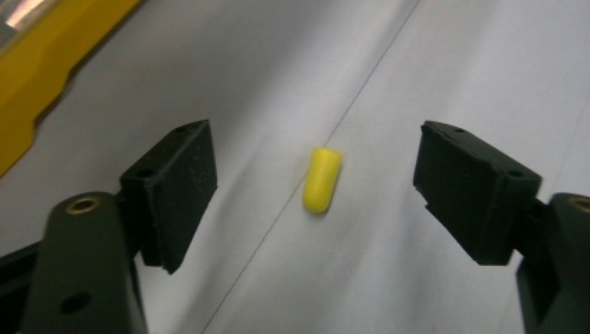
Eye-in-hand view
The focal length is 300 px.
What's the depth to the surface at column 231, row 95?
0.136 metres
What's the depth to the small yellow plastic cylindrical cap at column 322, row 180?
0.116 metres
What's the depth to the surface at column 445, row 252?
0.120 metres
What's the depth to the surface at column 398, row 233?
0.121 metres
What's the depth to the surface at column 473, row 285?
0.116 metres
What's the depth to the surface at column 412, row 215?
0.124 metres
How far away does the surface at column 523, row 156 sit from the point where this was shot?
0.133 metres
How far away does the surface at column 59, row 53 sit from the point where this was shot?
0.118 metres
